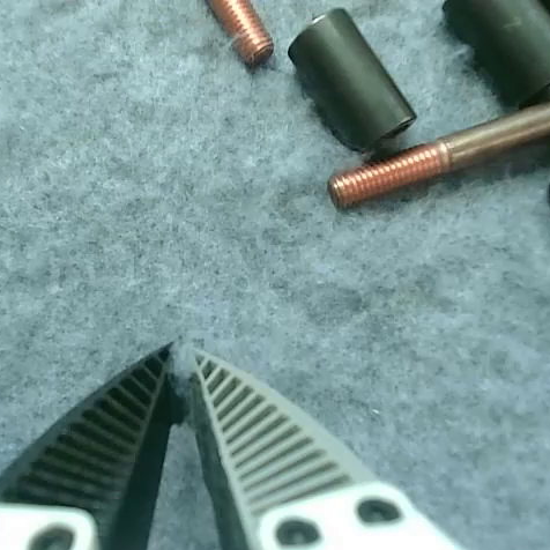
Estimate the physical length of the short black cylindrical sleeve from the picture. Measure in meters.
0.035 m.
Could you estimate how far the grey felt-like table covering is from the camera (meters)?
0.143 m.
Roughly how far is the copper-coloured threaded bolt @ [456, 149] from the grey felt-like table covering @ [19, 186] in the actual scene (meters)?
0.114 m.
